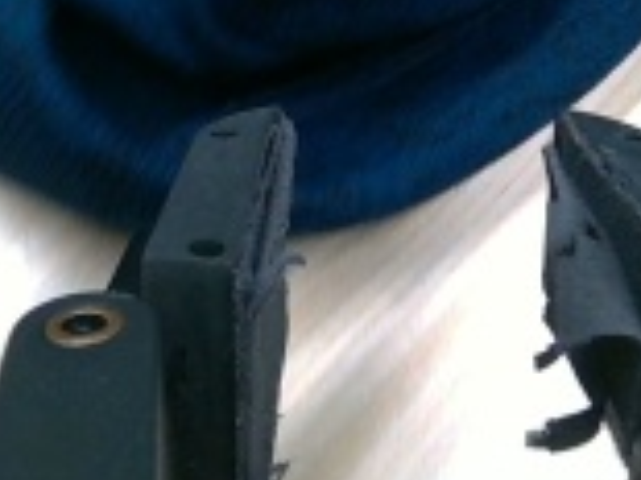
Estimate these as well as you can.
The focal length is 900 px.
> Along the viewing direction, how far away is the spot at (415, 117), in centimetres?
14.1 cm.
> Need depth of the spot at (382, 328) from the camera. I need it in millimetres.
145 mm.
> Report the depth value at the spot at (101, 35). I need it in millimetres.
141 mm.
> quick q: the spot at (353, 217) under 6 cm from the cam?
Nope.
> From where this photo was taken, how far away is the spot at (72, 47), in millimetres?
137 mm.
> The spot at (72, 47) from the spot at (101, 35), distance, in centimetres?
0.6 cm.
